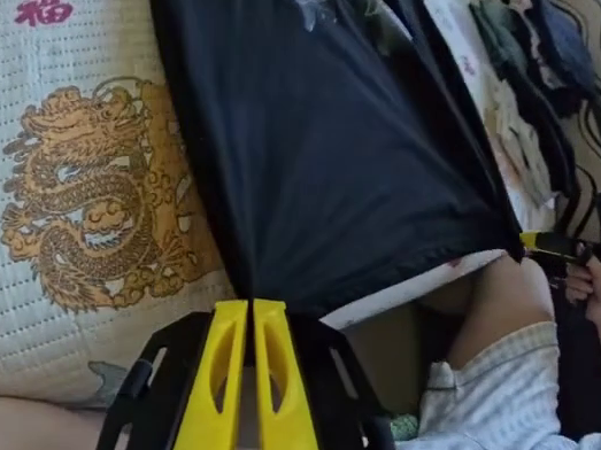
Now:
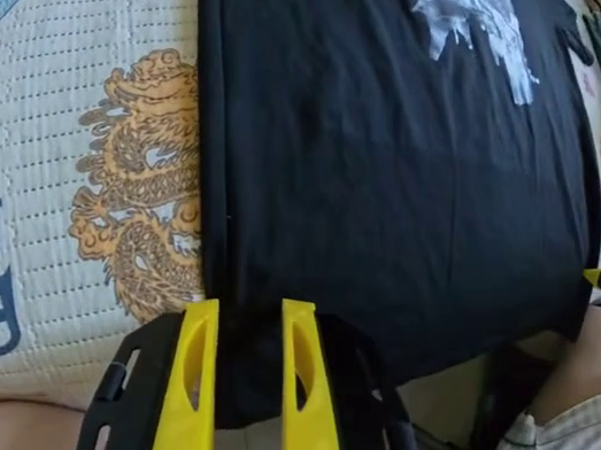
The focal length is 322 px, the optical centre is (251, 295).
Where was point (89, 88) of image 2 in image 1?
[9, 124]
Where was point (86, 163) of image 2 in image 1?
[11, 184]
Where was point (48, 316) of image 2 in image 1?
out of view
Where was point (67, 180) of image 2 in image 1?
out of view
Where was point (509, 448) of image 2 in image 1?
[433, 395]
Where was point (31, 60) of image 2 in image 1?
out of view
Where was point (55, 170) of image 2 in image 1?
out of view
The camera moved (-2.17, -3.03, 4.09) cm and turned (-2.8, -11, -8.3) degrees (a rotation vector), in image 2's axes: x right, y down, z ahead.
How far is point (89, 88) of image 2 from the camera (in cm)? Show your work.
Match in image 1: (9, 124)
Lens distortion: too large to triangulate
Depth ≈ 14.2 cm
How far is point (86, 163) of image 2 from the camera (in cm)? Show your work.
Match in image 1: (11, 184)
Lens distortion: too large to triangulate
Depth ≈ 14.7 cm
